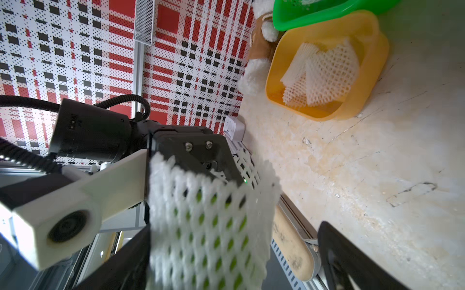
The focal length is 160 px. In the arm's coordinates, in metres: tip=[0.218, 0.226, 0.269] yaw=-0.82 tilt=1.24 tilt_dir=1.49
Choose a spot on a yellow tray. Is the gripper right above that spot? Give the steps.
Yellow tray: pixel (357, 26)
Spot straight below the gripper: (419, 216)
Error right in the image ≈ 0.007 m (as if seen from straight overhead; perspective puts the point's pixel left of the landing spot)
Error up in the image ≈ 0.271 m
Image right, in the arm's axes = (cos(yaw), sin(yaw)) = (cos(-0.82), sin(-0.82)) = (0.682, -0.731)
Image up, in the arm's axes = (-sin(yaw), cos(yaw)) = (0.731, 0.682)
Move = error right · image right + error up · image up = 0.007 · (0.682, -0.731) + 0.271 · (0.731, 0.682) = (0.203, 0.180) m
New position = tip + move = (0.218, 0.226) + (0.203, 0.180) = (0.421, 0.406) m
Distance to move = √(0.203² + 0.180²) = 0.271 m
Lined up (within 0.02 m)? 0.271 ≥ 0.02, so no
